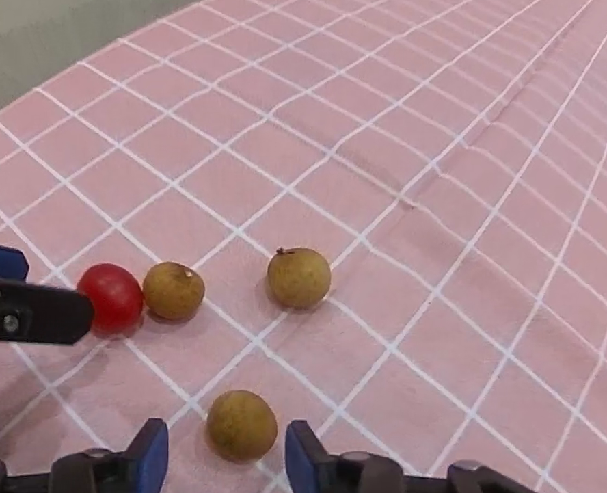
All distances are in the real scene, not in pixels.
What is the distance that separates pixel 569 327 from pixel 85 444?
0.779 feet

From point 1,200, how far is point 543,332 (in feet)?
0.962

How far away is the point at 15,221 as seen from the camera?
0.237 meters

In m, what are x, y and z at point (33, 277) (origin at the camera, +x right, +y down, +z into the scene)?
(-0.127, 0.013, 0.218)

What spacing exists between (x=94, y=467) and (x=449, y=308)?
18.6 centimetres

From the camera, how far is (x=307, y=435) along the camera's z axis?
12.8 cm

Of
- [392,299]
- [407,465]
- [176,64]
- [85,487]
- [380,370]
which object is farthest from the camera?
[176,64]

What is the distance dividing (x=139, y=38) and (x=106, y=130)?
0.358 feet

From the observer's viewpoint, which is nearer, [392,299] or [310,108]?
[392,299]

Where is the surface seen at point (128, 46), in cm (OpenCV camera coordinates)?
(-12.3, -15.1, 34.2)

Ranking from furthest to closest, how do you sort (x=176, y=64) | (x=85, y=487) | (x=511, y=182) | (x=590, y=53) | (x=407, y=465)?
(x=590, y=53)
(x=176, y=64)
(x=511, y=182)
(x=407, y=465)
(x=85, y=487)

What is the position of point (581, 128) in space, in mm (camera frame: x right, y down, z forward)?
(219, -97, 353)

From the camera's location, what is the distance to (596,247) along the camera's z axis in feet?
0.917

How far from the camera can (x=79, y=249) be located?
23.1cm

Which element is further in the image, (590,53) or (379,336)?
(590,53)

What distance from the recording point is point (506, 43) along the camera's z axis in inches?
16.31

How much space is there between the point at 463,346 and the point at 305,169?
0.125 metres

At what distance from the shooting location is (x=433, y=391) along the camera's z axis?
0.694 ft

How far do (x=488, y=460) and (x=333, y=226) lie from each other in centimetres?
13.3

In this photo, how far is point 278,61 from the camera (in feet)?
1.121

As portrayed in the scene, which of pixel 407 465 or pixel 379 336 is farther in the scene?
pixel 379 336

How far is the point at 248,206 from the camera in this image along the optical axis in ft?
0.846

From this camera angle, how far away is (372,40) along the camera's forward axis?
0.376 meters
